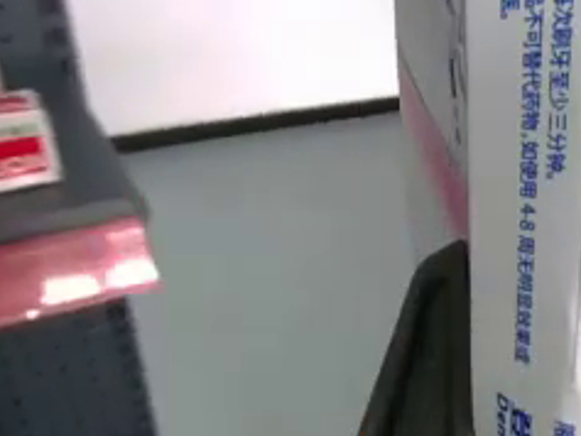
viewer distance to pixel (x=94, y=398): 0.875 meters
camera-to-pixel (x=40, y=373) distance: 0.837 meters
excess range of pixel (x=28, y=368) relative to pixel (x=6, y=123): 0.317 meters
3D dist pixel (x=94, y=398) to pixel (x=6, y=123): 0.436 meters
